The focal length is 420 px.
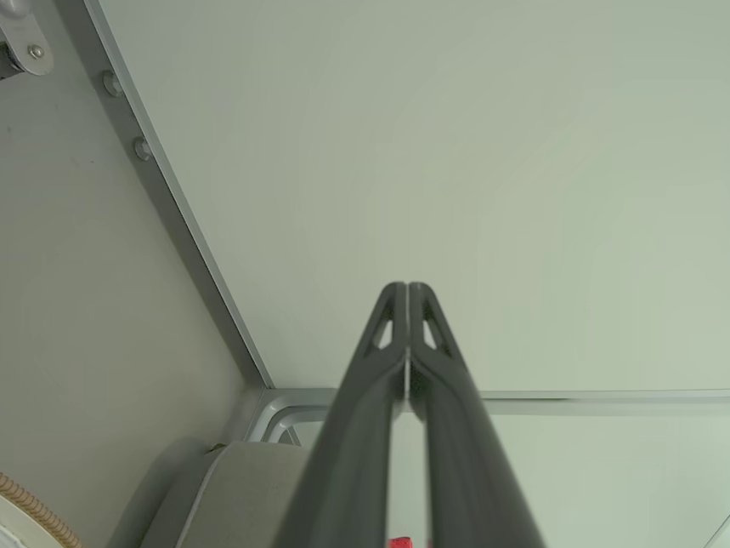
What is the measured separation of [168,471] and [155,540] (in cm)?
10.9

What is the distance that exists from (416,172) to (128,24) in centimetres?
41.1

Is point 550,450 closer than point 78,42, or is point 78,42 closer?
point 78,42

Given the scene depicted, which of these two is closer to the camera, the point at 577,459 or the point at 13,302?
the point at 13,302

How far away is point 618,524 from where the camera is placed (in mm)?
1026

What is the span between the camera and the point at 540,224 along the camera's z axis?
59.4 cm

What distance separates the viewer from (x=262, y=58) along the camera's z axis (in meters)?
0.524

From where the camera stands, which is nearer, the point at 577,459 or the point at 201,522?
the point at 201,522

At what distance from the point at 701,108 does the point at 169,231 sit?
81.2 centimetres

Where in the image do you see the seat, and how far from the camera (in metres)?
(224, 516), 0.607 metres

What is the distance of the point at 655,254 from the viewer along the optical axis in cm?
58.9

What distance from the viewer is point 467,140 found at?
0.541 m

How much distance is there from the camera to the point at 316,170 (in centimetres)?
60.3

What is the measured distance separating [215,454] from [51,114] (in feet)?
1.877

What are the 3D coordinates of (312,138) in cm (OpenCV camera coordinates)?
(-7.1, -18.7, 57.4)

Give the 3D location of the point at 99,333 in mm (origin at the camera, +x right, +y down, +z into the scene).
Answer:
(-370, 84, 594)

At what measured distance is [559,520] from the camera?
1052 millimetres

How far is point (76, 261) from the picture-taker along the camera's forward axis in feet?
1.861
